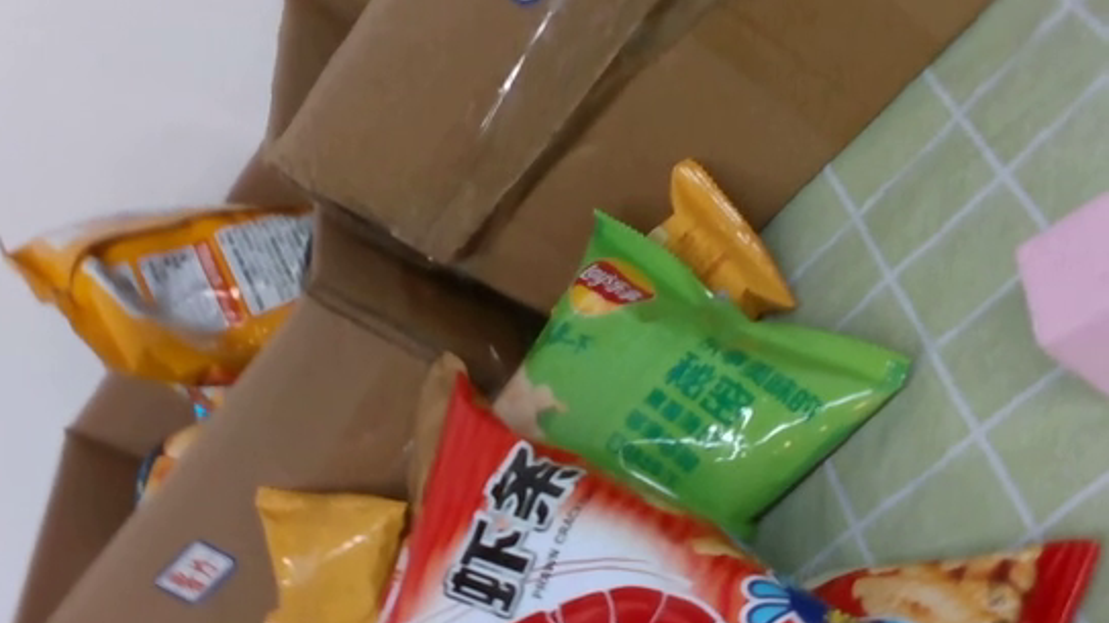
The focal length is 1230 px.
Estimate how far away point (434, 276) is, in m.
0.535
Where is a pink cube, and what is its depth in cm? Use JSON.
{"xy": [1065, 260], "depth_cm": 33.5}
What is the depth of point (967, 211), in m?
0.426
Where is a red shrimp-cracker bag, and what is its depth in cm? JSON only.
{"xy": [1007, 603], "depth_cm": 32.4}
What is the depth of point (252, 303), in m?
0.546
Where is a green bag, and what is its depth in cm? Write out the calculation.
Location: (707, 407)
Edges: (550, 319), (829, 451)
Size in the image = sqrt((829 - 550)^2 + (451 - 319)^2) = 309 px
Real size ≈ 11.1 cm
Depth = focal length * real size / size in the image = 1230 * 11.1 / 309 = 44.2 cm
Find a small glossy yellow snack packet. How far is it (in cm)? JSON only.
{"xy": [335, 542], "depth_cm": 52.3}
